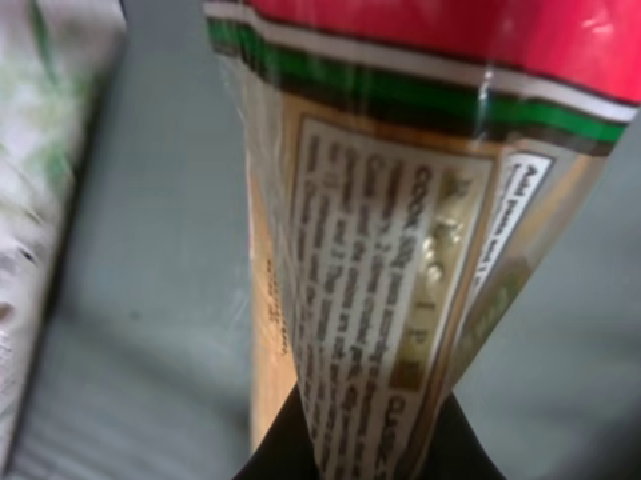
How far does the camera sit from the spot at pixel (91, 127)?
About 0.141 m
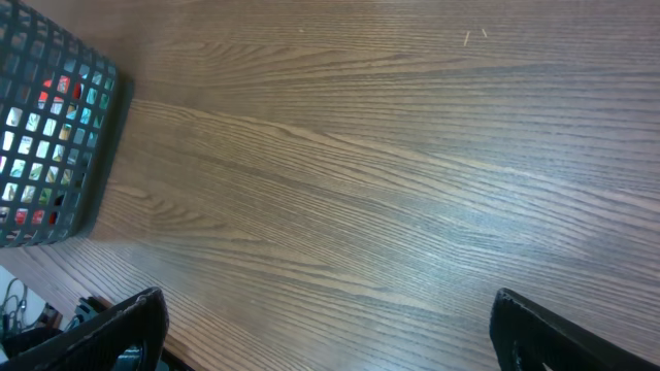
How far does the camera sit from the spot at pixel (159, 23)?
About 0.666 m
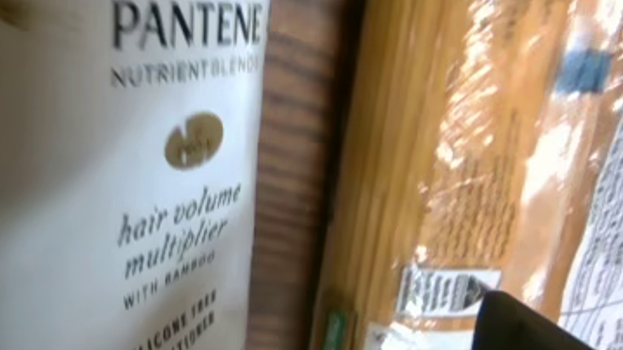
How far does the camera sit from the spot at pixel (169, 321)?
About 0.073 m
